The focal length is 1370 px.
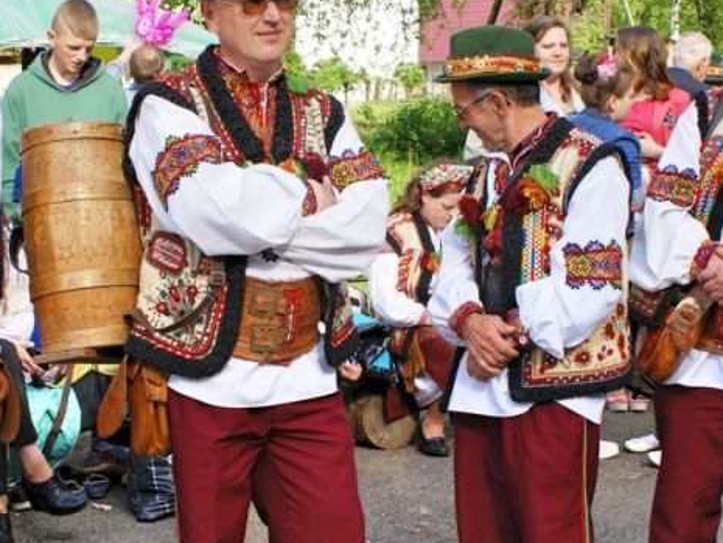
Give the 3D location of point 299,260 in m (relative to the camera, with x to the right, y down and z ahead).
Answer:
(-0.17, -0.03, 3.70)

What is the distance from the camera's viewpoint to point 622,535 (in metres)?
6.05

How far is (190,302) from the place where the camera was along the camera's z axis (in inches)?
145

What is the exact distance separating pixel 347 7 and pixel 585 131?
1693 cm

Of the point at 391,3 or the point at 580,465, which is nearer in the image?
the point at 580,465

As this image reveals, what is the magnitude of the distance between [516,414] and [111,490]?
3.26m

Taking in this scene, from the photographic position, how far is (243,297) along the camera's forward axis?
3.69 m

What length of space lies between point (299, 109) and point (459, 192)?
138 inches

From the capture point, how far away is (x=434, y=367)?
7.35 m

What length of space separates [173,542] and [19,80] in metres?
2.53

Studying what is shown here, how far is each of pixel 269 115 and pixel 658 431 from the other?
67.1 inches

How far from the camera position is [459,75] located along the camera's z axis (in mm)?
4128

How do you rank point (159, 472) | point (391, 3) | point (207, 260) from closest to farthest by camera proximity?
point (207, 260), point (159, 472), point (391, 3)

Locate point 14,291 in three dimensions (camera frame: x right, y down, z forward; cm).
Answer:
(-154, 9, 605)

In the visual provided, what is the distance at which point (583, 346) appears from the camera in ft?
13.5

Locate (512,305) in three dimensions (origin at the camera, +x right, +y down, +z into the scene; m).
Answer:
(0.46, 0.10, 4.17)

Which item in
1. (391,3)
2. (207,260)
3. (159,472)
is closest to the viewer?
(207,260)

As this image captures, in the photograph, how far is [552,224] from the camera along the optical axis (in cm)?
411

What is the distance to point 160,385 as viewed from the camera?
148 inches

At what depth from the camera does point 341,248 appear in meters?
3.71

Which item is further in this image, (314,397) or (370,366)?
(370,366)

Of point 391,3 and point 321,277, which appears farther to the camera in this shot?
point 391,3

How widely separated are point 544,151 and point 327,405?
3.30 ft
